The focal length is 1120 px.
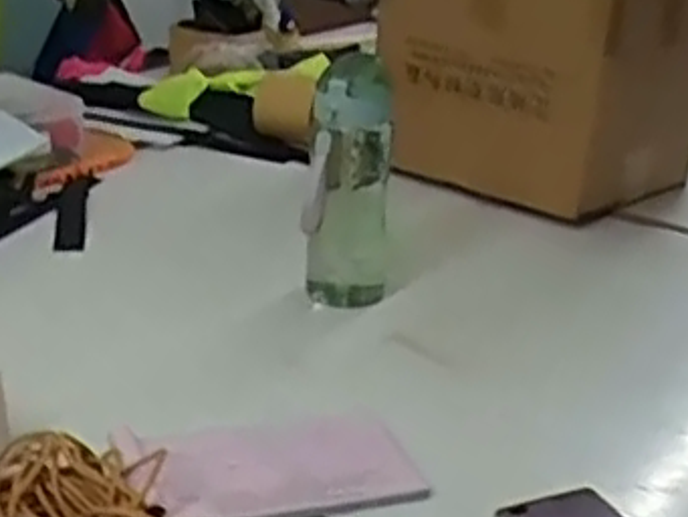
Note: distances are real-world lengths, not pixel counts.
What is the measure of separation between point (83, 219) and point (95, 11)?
58.95 inches

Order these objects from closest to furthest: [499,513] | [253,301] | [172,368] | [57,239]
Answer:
[499,513] < [172,368] < [253,301] < [57,239]

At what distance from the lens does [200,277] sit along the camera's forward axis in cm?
107.1

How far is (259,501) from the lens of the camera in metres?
0.696

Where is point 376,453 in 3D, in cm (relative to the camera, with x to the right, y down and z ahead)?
(2.2, 13.0, 74.3)

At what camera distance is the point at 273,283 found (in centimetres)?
102.7

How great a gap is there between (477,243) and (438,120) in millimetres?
157

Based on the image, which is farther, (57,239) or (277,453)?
(57,239)

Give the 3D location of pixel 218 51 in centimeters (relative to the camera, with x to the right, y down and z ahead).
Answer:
(-17.1, -28.2, 155.2)

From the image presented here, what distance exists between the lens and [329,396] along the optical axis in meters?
0.819

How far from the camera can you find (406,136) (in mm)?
1374

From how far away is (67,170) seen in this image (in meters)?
1.260

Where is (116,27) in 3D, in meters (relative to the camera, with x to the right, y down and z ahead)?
(-0.513, -0.518, 2.551)

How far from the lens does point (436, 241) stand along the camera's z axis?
1273 mm

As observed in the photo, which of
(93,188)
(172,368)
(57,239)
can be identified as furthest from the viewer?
(93,188)

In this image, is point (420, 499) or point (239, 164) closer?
point (420, 499)

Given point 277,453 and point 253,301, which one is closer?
point 277,453

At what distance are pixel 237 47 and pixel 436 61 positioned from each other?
1.374ft

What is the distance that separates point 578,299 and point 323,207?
426mm

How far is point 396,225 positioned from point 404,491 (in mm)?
600

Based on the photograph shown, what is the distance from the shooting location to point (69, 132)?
1.258 metres

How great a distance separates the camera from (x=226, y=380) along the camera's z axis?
83.9cm

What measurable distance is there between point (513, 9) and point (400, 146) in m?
0.324
